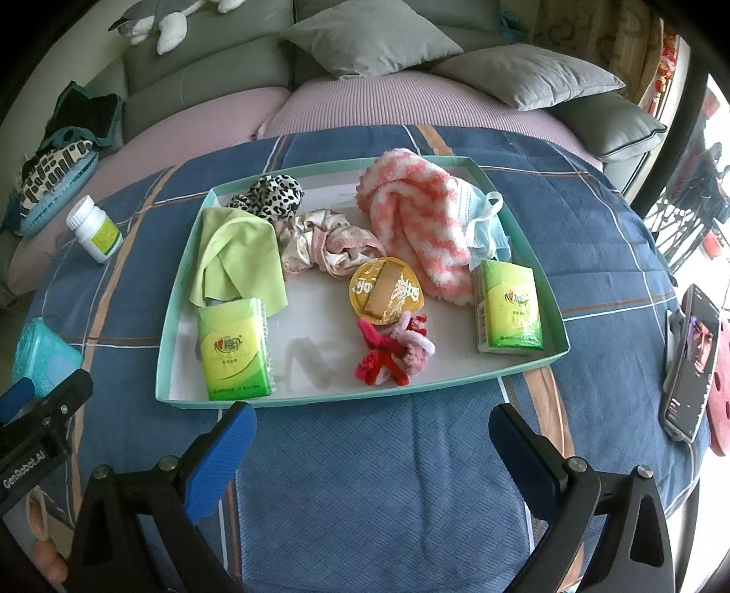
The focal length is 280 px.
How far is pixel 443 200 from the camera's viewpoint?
17.7 cm

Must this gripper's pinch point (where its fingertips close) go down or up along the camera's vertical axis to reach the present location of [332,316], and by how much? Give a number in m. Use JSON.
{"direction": "up", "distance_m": 0.040}

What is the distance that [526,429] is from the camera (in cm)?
7.9

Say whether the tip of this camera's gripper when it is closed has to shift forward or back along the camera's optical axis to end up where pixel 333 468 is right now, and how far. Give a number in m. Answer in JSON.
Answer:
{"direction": "forward", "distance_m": 0.024}

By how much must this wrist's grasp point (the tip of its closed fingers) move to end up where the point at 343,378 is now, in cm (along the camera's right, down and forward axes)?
(-1.8, 0.1, 5.4)

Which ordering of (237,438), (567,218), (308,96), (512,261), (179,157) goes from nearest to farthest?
(237,438)
(512,261)
(567,218)
(179,157)
(308,96)

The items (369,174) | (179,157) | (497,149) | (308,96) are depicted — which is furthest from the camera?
(308,96)

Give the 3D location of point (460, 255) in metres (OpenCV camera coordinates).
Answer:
(0.063, -0.046, 0.184)

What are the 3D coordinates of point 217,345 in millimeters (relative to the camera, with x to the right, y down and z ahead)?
(-97, 15, 160)

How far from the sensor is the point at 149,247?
25.7 cm

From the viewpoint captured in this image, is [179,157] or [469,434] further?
[179,157]

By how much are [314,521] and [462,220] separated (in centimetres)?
23.4

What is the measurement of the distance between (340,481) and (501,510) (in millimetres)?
104

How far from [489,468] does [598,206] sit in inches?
13.33

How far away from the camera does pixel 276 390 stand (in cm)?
18.0

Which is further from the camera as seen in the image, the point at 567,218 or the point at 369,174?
the point at 567,218

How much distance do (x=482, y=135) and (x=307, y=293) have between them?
373 millimetres

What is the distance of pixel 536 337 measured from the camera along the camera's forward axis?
0.17m

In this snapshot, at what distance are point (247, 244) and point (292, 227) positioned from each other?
41mm

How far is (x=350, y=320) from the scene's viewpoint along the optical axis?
20.2 cm

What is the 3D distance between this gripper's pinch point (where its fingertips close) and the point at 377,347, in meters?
0.05

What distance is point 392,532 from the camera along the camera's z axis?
0.434 feet

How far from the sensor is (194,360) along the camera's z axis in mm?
189

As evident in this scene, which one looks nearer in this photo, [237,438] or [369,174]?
[237,438]

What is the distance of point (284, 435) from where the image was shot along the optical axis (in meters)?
0.16

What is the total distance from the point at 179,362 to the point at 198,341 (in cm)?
2.4

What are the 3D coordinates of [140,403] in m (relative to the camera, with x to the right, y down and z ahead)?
(-0.194, 0.070, 0.171)
